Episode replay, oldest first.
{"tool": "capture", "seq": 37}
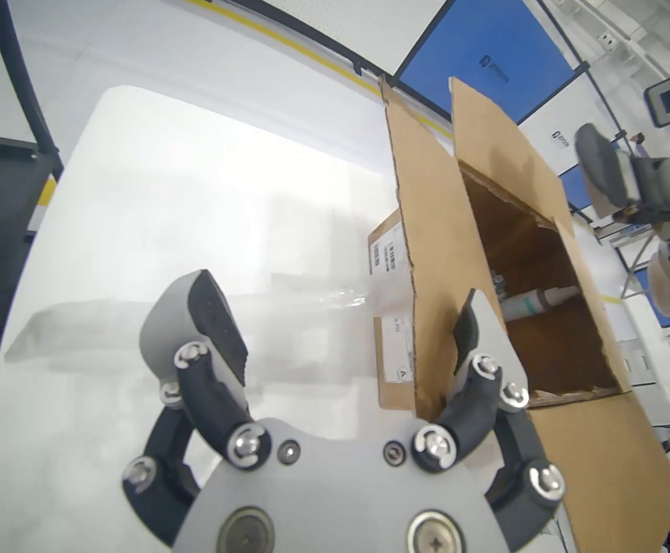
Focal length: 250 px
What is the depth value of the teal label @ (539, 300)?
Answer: approx. 38.4 cm
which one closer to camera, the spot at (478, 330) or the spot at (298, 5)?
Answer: the spot at (478, 330)
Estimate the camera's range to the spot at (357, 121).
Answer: approx. 170.9 cm
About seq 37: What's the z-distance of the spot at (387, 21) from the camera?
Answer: approx. 164.3 cm
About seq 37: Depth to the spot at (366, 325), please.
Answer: approx. 32.0 cm
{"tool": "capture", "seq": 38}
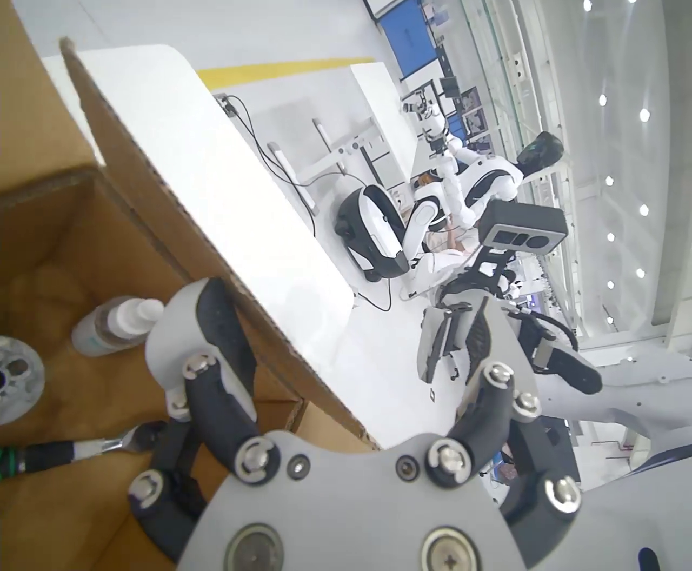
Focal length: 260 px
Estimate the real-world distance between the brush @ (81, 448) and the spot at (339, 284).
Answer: approx. 49.3 cm
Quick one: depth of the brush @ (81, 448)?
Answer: approx. 19.5 cm
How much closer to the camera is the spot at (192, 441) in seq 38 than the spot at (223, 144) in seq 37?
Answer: 23.8 cm
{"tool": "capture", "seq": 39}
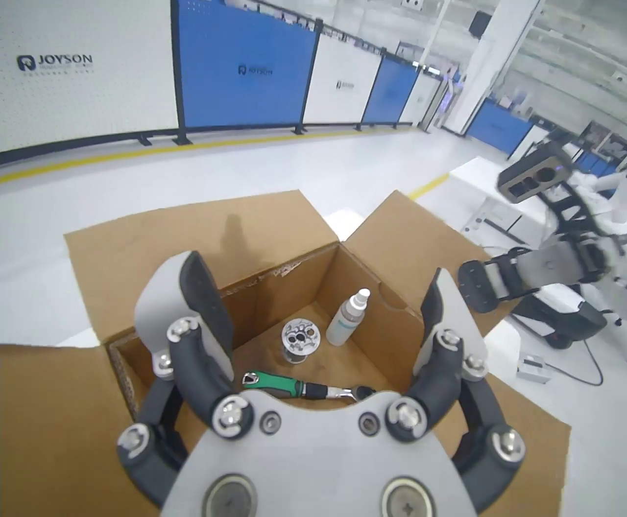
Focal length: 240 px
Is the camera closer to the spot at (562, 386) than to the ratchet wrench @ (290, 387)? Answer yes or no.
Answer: no
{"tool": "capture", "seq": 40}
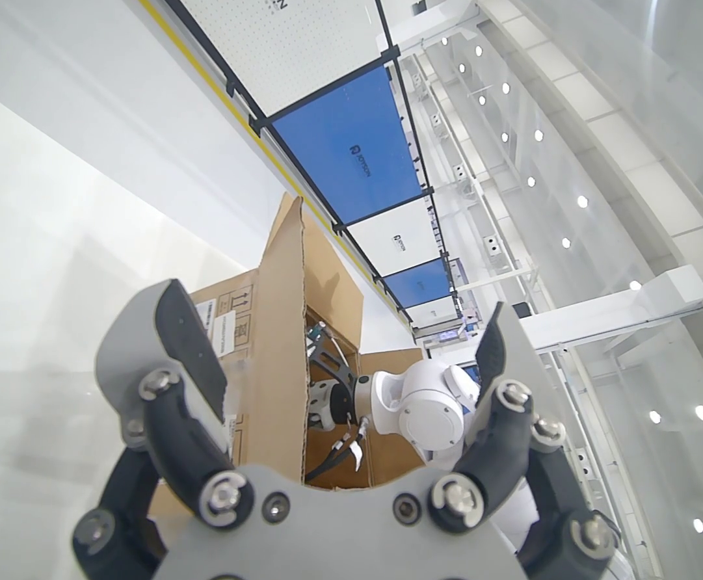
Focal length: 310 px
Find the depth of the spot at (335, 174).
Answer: approx. 283.4 cm
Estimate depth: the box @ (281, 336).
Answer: approx. 24.0 cm
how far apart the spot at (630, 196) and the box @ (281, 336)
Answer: approx. 680.6 cm
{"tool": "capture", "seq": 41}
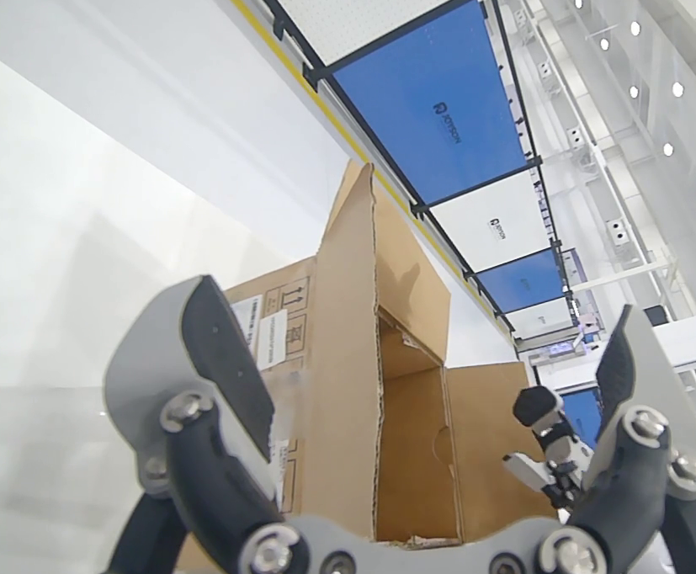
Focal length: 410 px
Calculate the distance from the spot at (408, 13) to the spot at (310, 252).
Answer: approx. 139.2 cm
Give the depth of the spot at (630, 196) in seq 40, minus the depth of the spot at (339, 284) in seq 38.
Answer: 434.2 cm
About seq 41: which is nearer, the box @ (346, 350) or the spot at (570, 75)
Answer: the box @ (346, 350)
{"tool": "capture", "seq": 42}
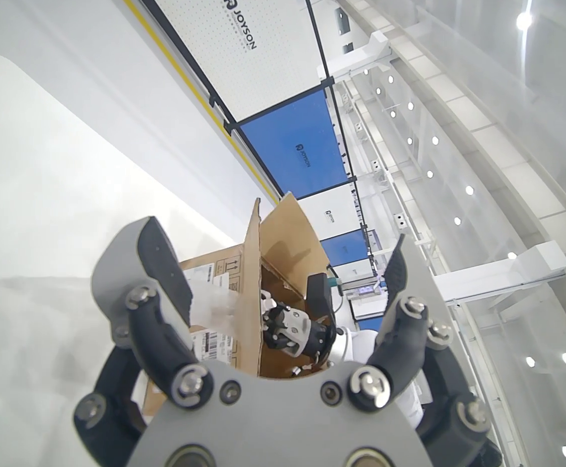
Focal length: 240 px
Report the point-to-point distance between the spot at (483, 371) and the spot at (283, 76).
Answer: approx. 746.4 cm
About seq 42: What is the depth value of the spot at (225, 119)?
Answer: approx. 244.5 cm
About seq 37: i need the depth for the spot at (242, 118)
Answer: approx. 119.7 cm
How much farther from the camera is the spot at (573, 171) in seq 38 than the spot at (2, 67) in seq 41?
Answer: 534.6 cm
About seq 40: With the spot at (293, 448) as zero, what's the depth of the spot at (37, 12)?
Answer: approx. 73.5 cm
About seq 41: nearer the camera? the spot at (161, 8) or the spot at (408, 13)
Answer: the spot at (161, 8)
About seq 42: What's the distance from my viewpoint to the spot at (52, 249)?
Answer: approx. 27.3 cm
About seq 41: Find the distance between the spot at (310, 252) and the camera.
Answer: approx. 197.7 cm
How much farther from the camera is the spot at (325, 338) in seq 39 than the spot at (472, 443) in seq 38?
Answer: 35.7 cm
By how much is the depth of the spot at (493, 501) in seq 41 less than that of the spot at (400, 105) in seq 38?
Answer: 122.9 cm
